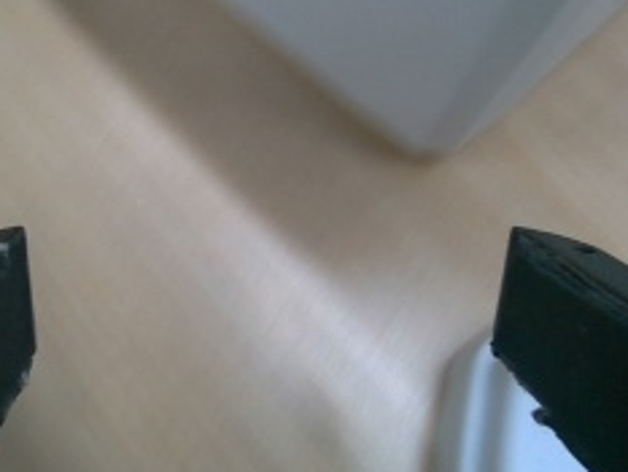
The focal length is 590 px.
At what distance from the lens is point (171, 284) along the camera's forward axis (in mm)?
179

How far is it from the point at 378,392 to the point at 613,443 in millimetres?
99

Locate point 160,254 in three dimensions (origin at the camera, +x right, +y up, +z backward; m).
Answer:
(-0.049, -0.006, -0.181)

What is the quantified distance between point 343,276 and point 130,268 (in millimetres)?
67

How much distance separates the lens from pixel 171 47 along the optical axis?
0.691ft

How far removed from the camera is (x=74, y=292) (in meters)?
0.173

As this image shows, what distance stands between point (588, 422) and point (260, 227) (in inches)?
4.75

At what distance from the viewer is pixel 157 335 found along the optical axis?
0.172 meters

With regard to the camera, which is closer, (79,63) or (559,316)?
(559,316)

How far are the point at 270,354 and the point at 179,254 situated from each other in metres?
0.042

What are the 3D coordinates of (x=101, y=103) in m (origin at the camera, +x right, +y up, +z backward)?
(-0.076, 0.047, -0.199)

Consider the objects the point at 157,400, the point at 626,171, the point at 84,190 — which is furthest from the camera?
the point at 626,171

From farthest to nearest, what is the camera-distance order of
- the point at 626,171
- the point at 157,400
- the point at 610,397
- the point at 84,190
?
1. the point at 626,171
2. the point at 84,190
3. the point at 157,400
4. the point at 610,397

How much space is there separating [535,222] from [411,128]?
0.163 ft

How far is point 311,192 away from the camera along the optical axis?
0.196 meters

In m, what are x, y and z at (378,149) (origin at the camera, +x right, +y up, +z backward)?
(0.021, 0.029, -0.205)

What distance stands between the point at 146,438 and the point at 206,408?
1.9cm

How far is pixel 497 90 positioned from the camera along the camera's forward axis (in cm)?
17.4

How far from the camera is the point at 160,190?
0.622 feet

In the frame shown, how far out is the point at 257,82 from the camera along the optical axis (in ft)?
0.687

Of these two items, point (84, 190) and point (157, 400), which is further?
point (84, 190)

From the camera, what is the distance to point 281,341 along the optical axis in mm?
177

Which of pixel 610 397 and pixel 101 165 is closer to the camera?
pixel 610 397
